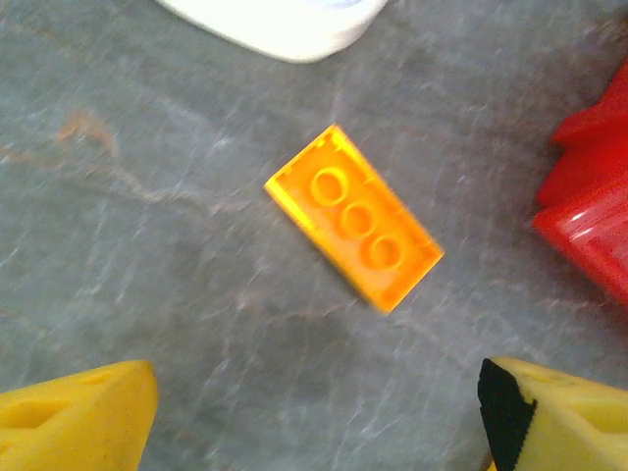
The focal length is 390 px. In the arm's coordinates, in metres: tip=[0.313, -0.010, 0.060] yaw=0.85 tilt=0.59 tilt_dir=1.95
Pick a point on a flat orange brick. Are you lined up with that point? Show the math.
Flat orange brick: pixel (353, 218)
Spot straight below the gripper: (276, 340)
Offset right in the picture ≈ 0.026 m
Offset up in the picture ≈ 0.044 m
Picture right, in the arm's axes = (cos(yaw), sin(yaw)) = (cos(0.85), sin(0.85)) = (0.660, 0.751)
Picture up, in the arm's axes = (-sin(yaw), cos(yaw)) = (-0.751, 0.660)
Move = offset right · picture right + offset up · picture up = 0.026 · (0.660, 0.751) + 0.044 · (-0.751, 0.660) = (-0.016, 0.049) m
New position = tip + move = (0.313, -0.010) + (-0.016, 0.049) = (0.297, 0.039) m
Distance to move = √((-0.016)² + 0.049²) = 0.052 m
Lined up (within 0.02 m)? 0.052 ≥ 0.02, so no
